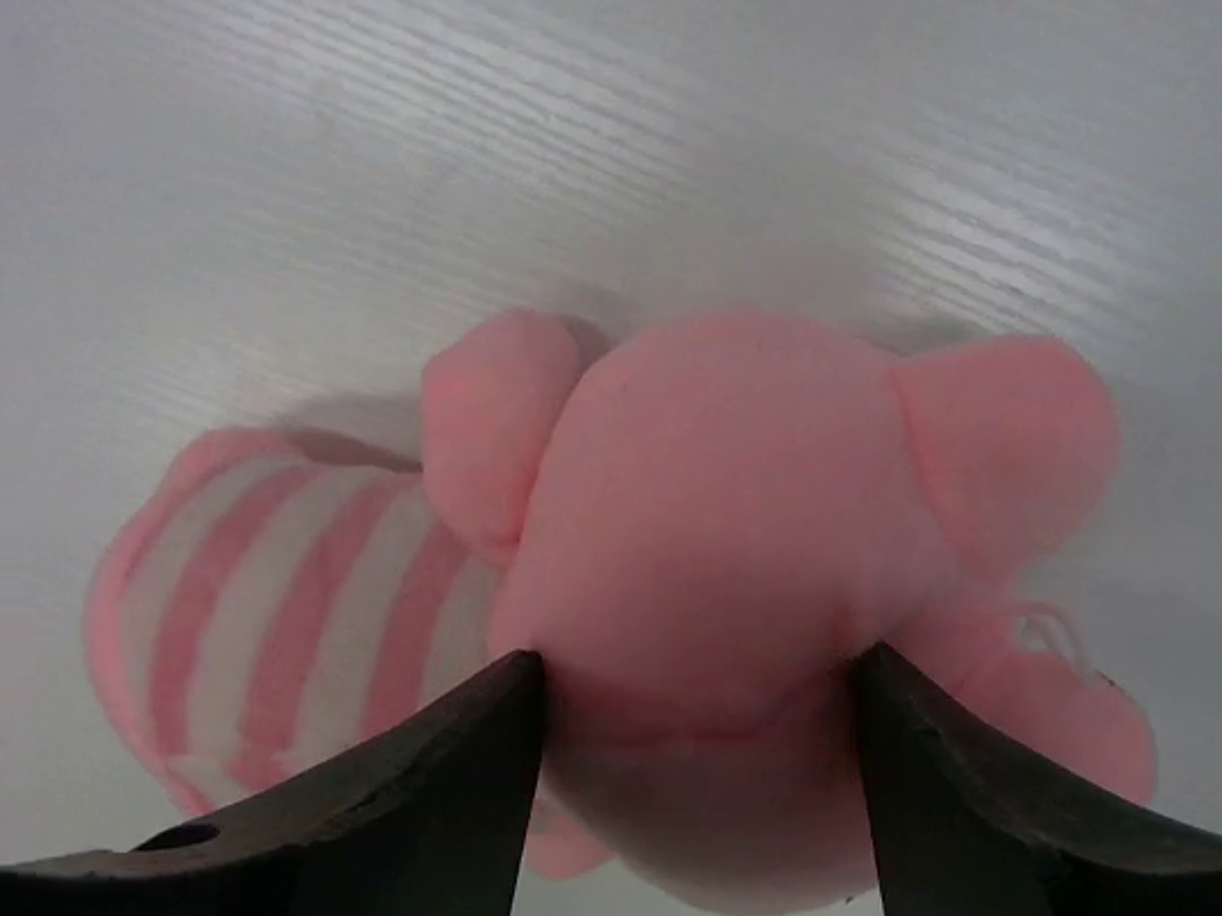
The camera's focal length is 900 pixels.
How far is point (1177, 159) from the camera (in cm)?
17.5
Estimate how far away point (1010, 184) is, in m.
0.179
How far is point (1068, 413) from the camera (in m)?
0.134
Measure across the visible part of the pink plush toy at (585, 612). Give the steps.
True span ≈ 19.5 cm
Opposite edges: (89, 608), (1059, 617)
Span in pixels = √((1059 − 89)² + (617 − 608)²) = 970 px
